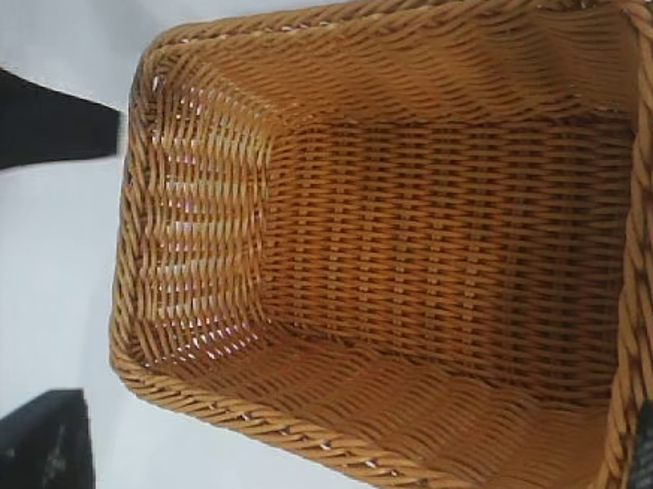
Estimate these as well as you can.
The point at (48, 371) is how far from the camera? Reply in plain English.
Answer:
23.1 inches or so.
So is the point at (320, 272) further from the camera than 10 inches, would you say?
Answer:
Yes
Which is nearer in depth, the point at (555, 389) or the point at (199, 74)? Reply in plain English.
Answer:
The point at (555, 389) is nearer.
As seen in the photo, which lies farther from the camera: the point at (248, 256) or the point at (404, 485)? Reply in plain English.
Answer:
It's the point at (248, 256).
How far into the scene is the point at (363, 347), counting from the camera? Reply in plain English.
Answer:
About 15.4 inches from the camera.
